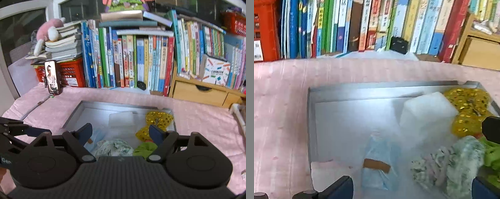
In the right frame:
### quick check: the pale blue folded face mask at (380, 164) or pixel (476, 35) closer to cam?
The pale blue folded face mask at (380, 164).

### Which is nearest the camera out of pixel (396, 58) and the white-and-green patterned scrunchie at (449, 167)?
The white-and-green patterned scrunchie at (449, 167).

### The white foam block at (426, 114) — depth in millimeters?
285 millimetres.

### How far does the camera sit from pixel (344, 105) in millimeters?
348 millimetres.

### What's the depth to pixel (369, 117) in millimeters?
338 millimetres.

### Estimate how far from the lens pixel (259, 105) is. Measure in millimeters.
334 millimetres.

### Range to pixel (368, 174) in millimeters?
257 millimetres.

